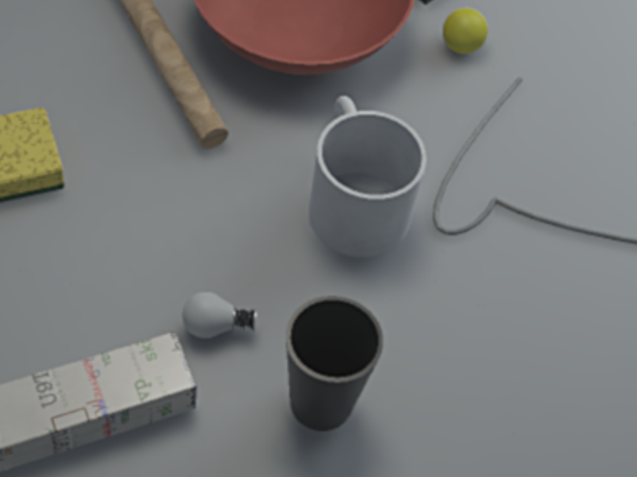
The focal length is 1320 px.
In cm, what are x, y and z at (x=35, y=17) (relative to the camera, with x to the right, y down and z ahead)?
(-24.5, -19.1, 114.4)

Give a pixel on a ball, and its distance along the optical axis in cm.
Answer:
(464, 30), 113.5 cm

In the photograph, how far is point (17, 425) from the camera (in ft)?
2.94

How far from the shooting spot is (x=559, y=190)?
43.04 inches

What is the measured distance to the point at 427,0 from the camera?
46.84 inches

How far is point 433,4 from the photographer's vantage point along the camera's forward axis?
3.926 feet

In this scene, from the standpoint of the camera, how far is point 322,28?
116.2cm

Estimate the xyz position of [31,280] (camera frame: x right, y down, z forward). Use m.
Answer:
(-0.217, 0.032, 1.000)

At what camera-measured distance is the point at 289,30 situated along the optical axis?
115.8 centimetres

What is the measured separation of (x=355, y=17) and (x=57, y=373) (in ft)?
1.44

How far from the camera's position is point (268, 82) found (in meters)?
1.13

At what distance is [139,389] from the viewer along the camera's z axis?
919 millimetres
